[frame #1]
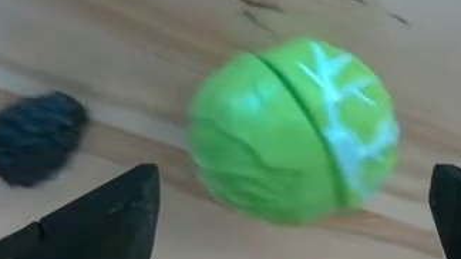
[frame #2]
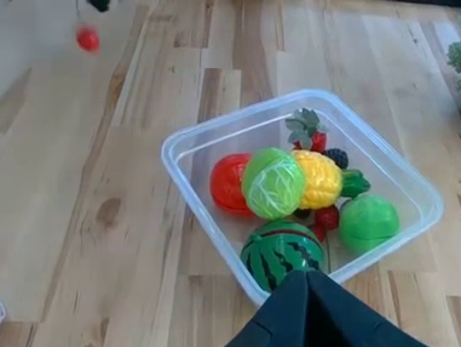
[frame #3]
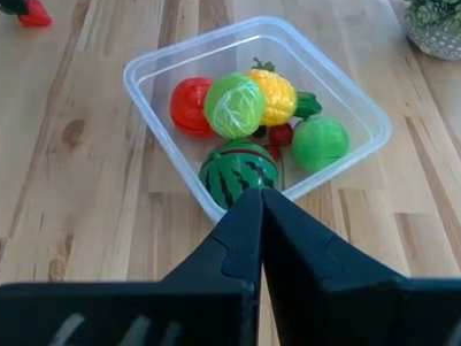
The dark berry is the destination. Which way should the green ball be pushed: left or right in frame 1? left
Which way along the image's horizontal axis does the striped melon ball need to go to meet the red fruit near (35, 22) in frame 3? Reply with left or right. left
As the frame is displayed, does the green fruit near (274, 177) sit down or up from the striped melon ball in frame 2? up
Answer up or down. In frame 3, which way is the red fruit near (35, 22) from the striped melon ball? up
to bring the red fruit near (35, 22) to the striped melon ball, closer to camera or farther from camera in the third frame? closer
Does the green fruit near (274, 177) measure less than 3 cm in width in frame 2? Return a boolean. false
